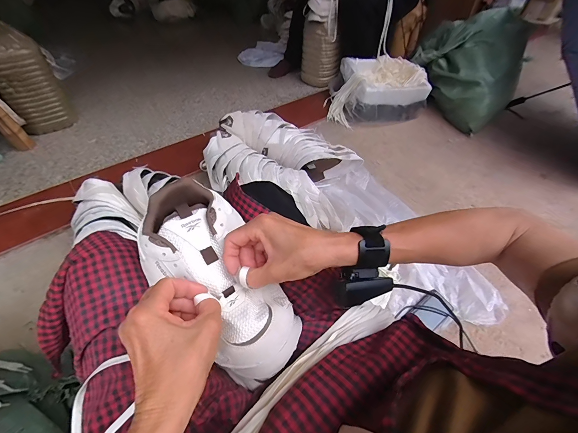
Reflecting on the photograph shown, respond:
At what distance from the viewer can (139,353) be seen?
0.753ft

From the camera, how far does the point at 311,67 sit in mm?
1387

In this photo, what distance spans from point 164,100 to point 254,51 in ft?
2.298

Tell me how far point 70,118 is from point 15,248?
0.643 m

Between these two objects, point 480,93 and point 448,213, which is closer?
point 448,213

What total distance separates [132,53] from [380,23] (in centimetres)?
190.8

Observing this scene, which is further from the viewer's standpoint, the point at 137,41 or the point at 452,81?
the point at 137,41

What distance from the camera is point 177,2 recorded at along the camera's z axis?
2.061 meters

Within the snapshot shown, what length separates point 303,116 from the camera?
125.0 cm

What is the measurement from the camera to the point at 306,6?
3.912 feet

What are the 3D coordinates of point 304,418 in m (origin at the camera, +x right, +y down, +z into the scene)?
(0.014, 0.181, 0.252)

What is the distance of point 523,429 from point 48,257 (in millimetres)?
996

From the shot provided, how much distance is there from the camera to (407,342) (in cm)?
30.1

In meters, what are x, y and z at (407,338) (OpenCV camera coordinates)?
(0.128, 0.131, 0.303)

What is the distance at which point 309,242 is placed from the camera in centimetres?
29.5

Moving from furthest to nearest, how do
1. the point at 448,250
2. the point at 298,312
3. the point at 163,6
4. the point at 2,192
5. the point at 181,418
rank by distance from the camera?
the point at 163,6, the point at 2,192, the point at 298,312, the point at 448,250, the point at 181,418

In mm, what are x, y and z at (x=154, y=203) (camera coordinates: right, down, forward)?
(-169, -16, 354)

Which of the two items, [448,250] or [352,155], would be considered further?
[352,155]

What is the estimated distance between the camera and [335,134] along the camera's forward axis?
123.3 centimetres

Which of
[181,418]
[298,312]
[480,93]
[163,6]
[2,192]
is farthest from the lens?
[163,6]

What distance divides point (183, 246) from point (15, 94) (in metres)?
1.181

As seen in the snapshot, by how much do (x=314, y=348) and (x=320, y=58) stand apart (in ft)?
4.398

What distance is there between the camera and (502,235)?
302 mm
